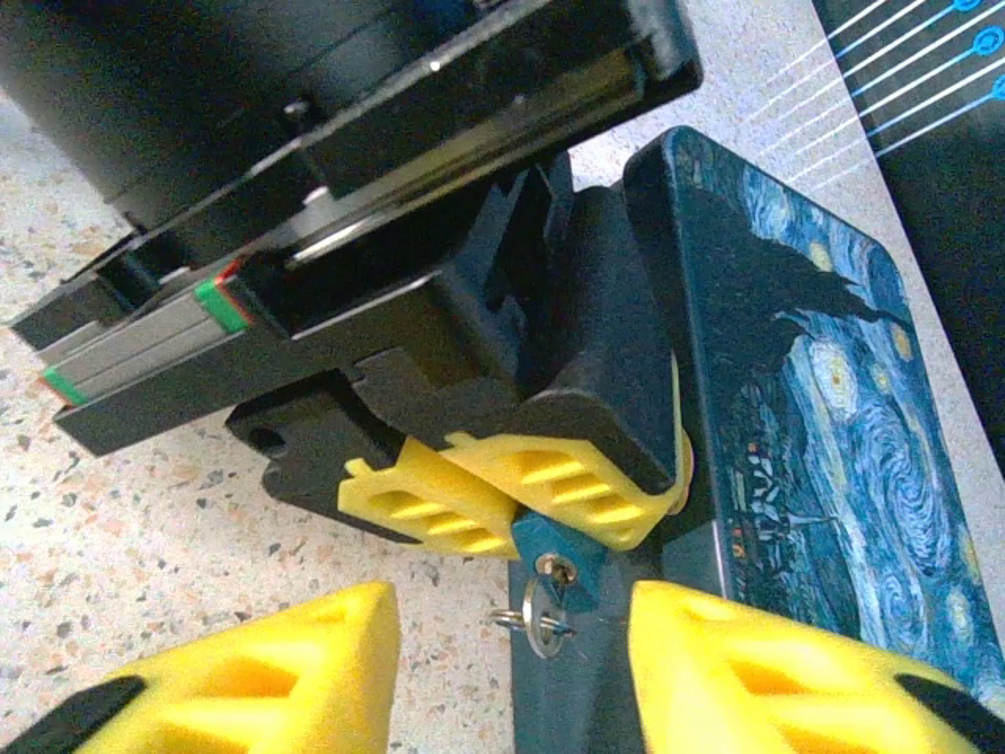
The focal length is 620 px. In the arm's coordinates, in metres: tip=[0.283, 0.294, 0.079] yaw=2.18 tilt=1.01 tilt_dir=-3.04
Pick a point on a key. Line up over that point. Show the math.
Key: at (553, 605)
Spot straight below the gripper: (514, 611)
Error right in the picture ≈ 0.022 m
Error up in the picture ≈ 0.002 m
Picture right, in the arm's axes = (cos(yaw), sin(yaw)) = (cos(2.18), sin(2.18)) = (-0.572, 0.820)
Picture up, in the arm's axes = (-sin(yaw), cos(yaw)) = (-0.820, -0.572)
Move = error right × picture right + error up × picture up = 0.022 × (-0.572, 0.820) + 0.002 × (-0.820, -0.572) = (-0.014, 0.017) m
Target = tip + move = (0.283, 0.294) + (-0.014, 0.017) = (0.269, 0.311) m
Distance to move = √((-0.014)² + 0.017²) = 0.022 m
Lined up before the move (within 0.02 m)? 0.022 ≥ 0.02, so no
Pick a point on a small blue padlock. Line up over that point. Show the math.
Small blue padlock: at (550, 539)
Spot straight below the gripper: (514, 611)
Error right in the picture ≈ 0.014 m
Error up in the picture ≈ 0.012 m
Picture right, in the arm's axes = (cos(yaw), sin(yaw)) = (cos(2.18), sin(2.18)) = (-0.572, 0.820)
Picture up, in the arm's axes = (-sin(yaw), cos(yaw)) = (-0.820, -0.572)
Move = error right × picture right + error up × picture up = 0.014 × (-0.572, 0.820) + 0.012 × (-0.820, -0.572) = (-0.018, 0.005) m
Target = tip + move = (0.283, 0.294) + (-0.018, 0.005) = (0.265, 0.299) m
Distance to move = √((-0.018)² + 0.005²) = 0.019 m
Lined up before the move (within 0.02 m)? 0.019 < 0.02, so yes
